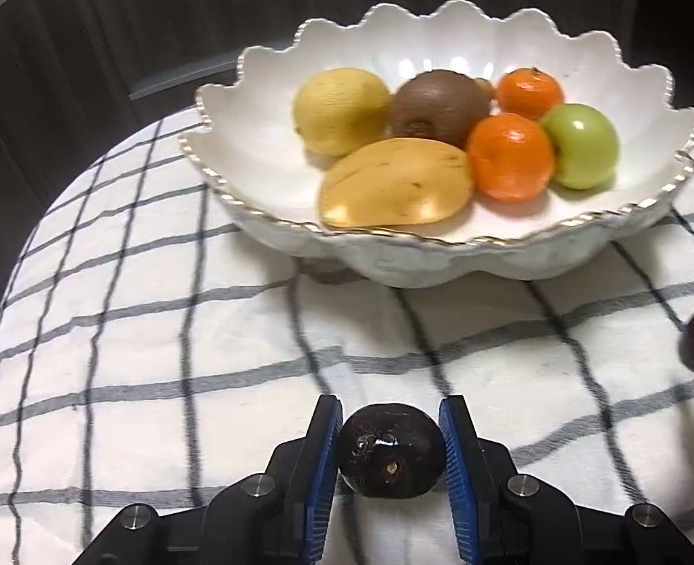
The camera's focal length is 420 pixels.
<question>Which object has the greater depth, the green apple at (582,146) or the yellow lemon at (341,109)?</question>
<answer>the yellow lemon</answer>
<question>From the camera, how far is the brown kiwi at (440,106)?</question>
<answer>around 205mm</answer>
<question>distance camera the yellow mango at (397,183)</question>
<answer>around 185mm</answer>
